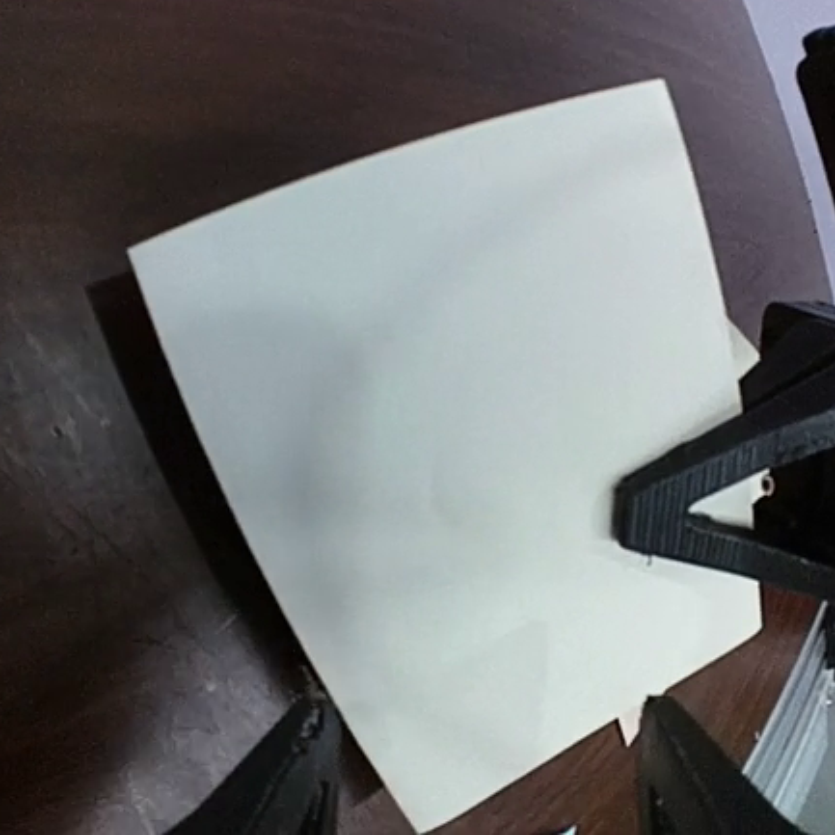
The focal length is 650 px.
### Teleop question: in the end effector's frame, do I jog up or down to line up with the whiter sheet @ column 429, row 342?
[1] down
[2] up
[2]

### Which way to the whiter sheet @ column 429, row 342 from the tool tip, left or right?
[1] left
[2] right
[1]

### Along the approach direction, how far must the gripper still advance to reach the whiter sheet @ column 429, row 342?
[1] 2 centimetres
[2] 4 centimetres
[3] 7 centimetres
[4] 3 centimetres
[2]

